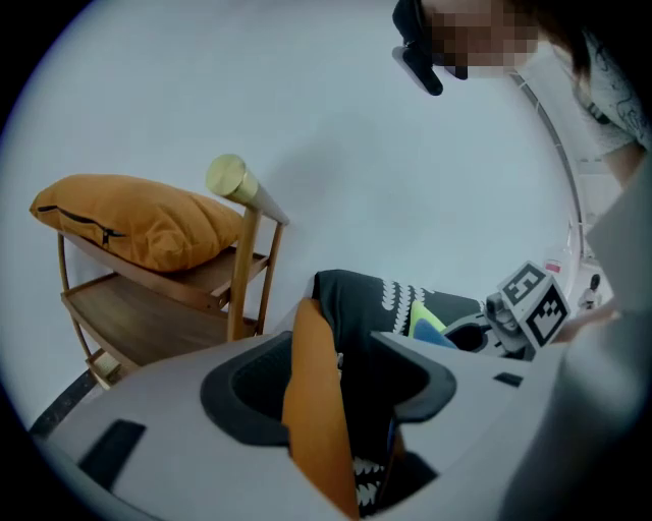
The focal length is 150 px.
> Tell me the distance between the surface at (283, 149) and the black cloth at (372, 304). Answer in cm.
I'd say 56.8 cm.
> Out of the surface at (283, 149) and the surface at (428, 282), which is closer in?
Pretty sure it's the surface at (283, 149).
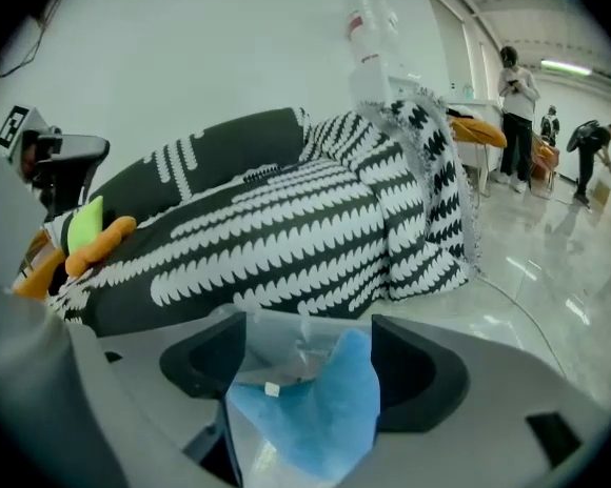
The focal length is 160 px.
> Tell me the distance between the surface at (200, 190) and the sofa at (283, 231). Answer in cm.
I'd say 58.5 cm.
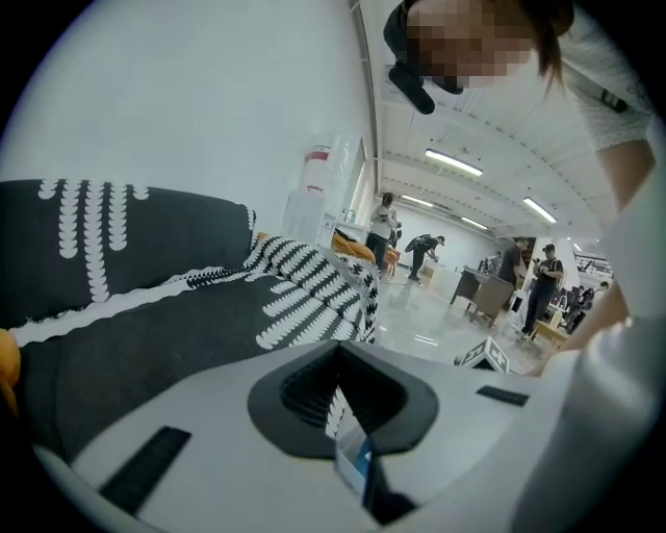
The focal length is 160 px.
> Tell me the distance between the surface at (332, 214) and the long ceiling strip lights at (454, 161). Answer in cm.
I'd say 295.8 cm.
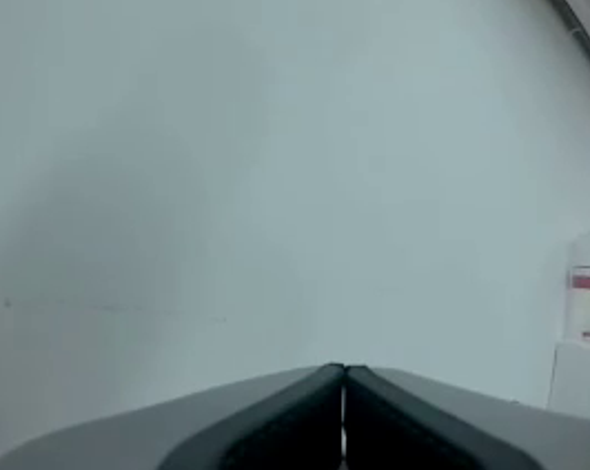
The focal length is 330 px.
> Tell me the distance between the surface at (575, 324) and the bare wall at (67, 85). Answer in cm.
I'd say 182.2 cm.
